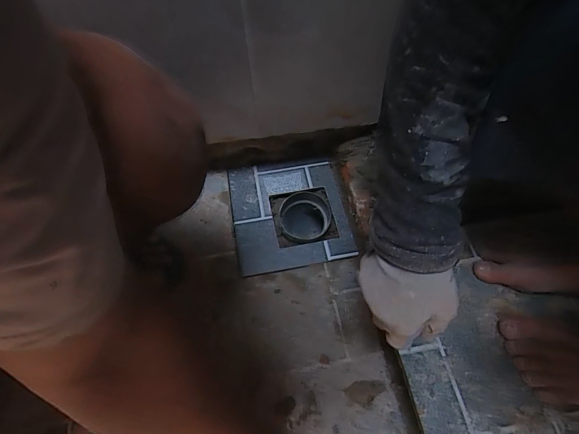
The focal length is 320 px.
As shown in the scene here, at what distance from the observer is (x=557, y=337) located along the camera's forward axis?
39.3 centimetres

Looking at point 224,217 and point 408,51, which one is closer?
point 408,51

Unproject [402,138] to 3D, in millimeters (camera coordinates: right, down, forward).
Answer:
(91, -63, 259)

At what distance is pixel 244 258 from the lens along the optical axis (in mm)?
555

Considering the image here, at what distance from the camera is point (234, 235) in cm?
57.1

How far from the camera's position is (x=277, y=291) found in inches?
20.88

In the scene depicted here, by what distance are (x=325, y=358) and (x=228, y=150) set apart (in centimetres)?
38.3

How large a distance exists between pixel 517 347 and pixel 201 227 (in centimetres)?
49.7

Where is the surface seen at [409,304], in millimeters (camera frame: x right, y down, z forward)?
(108, 79, 290)

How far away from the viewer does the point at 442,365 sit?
406mm

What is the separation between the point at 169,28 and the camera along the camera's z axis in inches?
15.31

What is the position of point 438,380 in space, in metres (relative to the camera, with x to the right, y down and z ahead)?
(0.185, 0.203, 0.397)

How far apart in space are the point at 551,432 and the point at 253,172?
0.57m

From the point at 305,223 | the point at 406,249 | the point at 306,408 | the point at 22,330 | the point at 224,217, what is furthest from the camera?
the point at 305,223

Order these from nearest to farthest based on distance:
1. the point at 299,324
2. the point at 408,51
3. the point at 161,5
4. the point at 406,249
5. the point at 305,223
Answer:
the point at 408,51, the point at 406,249, the point at 161,5, the point at 299,324, the point at 305,223

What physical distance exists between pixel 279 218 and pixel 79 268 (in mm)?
461

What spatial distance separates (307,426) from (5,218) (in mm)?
450

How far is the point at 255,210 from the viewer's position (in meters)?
0.60

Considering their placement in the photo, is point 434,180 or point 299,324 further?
point 299,324

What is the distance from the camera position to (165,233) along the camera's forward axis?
0.55 m

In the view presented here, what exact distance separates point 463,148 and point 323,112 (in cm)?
31.2

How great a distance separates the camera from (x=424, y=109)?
239mm

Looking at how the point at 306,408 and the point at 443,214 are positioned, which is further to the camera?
the point at 306,408
